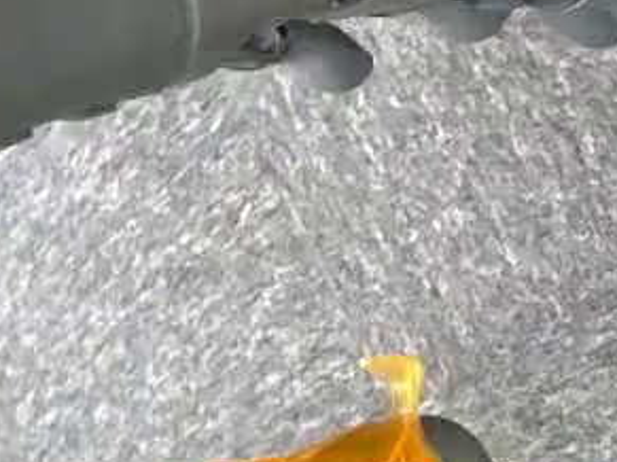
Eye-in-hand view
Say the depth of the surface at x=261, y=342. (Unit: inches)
around 33.3 inches

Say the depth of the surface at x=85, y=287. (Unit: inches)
around 39.1 inches

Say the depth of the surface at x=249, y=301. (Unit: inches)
around 33.5 inches

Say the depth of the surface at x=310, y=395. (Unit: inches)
around 32.1 inches

